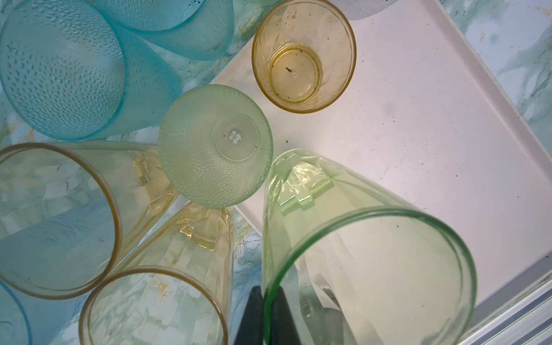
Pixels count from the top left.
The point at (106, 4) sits 12.6 cm from the camera.
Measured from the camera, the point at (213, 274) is 14.8 cm away.
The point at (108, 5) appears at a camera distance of 12.6 cm.
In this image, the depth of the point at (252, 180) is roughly 16.0 cm.
